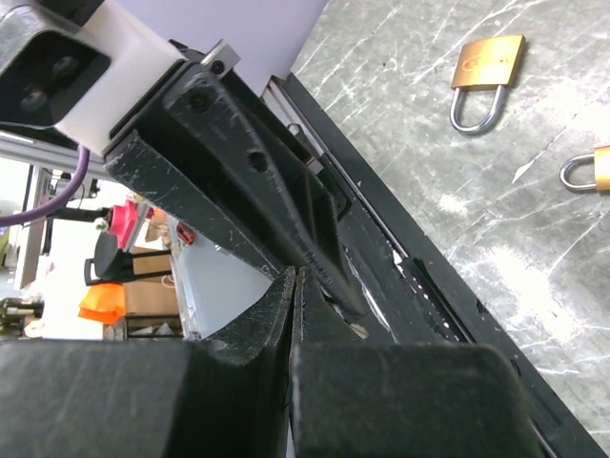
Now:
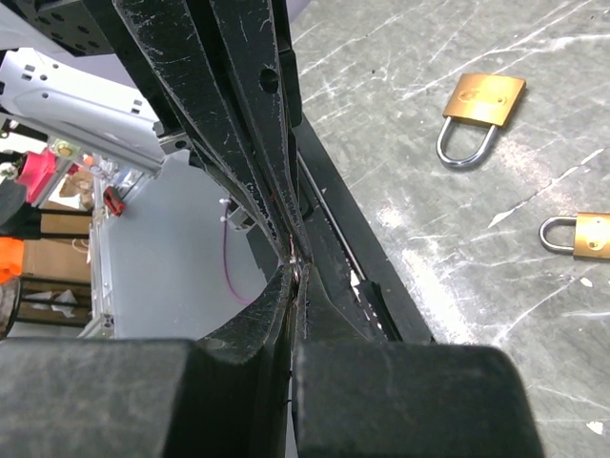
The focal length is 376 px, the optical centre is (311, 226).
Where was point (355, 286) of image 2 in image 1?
[399, 264]
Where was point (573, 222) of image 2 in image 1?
[592, 159]
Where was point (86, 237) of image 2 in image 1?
[170, 272]
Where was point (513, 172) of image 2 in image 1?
[527, 125]
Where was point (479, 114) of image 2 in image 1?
[485, 79]
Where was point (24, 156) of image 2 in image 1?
[111, 210]
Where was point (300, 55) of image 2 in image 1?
[319, 67]
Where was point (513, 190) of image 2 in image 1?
[529, 142]
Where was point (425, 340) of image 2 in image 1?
[472, 303]
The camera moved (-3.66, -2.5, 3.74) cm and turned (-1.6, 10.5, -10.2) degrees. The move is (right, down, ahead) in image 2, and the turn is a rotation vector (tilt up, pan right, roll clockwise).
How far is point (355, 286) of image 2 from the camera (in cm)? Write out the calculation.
Match in image 1: (399, 264)
Lens distortion: small
Corrected for the turn = (399, 264) rotated by (1.6, -10.5, 10.2) degrees = (322, 261)
Shift in x = 322 - 355 = -33 px
Pixels from centre = 322 - 311 = 11 px
Depth = (focal length * move right - pixels from centre * move ahead) / shift = (376 * (-3.66) - 11 * 3.74) / (-33) = (-1376.16 - 41.14) / (-33) = -1417.3 / (-33) = 42.9 cm
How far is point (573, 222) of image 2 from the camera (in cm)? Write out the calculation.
Match in image 1: (592, 159)
Lens distortion: small
Corrected for the turn = (592, 159) rotated by (1.6, -10.5, 10.2) degrees = (505, 196)
Shift in x = 505 - 573 = -68 px
Pixels from centre = 505 - 311 = 194 px
Depth = (focal length * move right - pixels from centre * move ahead) / shift = (376 * (-3.66) - 194 * 3.74) / (-68) = (-1376.16 - 725.56) / (-68) = -2101.72 / (-68) = 30.9 cm
